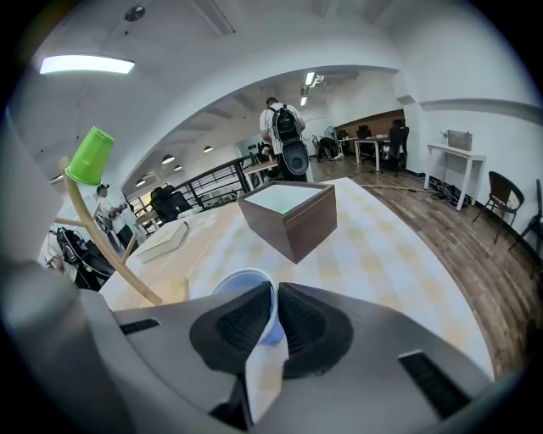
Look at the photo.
Prompt: Where along the depth axis is point [246, 232], counting from the camera, in inches? No need to be exact.
Response: 14in

Prompt: Find the distance between point [368, 225] and the camera. Report lengths in inches. No need to be exact.
Response: 10in

Prompt: I want to know how far point [365, 153] is from the camera. Report lengths in inches. No need to be exact.
Response: 138in

Prompt: Straight-line distance, point [246, 232] to point [368, 225], in inches? No need to be exact.
Response: 12in

Prompt: If I'm looking through this camera, how far away is point [289, 221], in inches? No need to be exact.
Response: 7in

